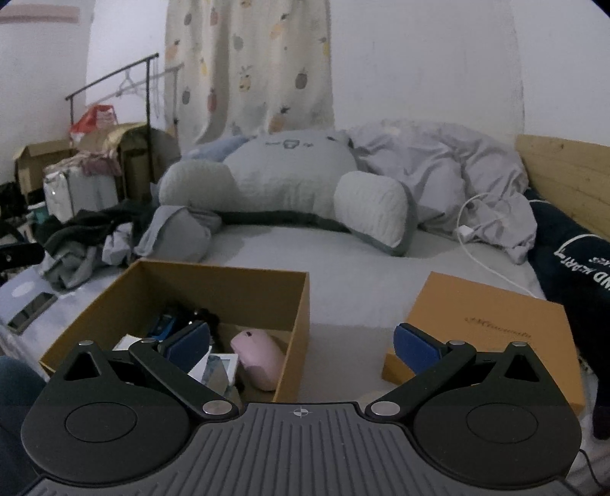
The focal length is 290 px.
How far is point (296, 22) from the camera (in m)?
1.19
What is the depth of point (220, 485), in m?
0.03
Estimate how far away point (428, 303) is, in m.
0.42
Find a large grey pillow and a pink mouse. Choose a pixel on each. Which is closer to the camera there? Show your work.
Large grey pillow: at (289, 183), depth ≈ 81.3 cm
Pink mouse: at (257, 358), depth ≈ 35.4 cm
Compare the depths: 35.4 < 81.3
Closer to the camera: pink mouse
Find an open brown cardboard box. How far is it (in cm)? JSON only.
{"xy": [228, 282], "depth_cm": 41.4}
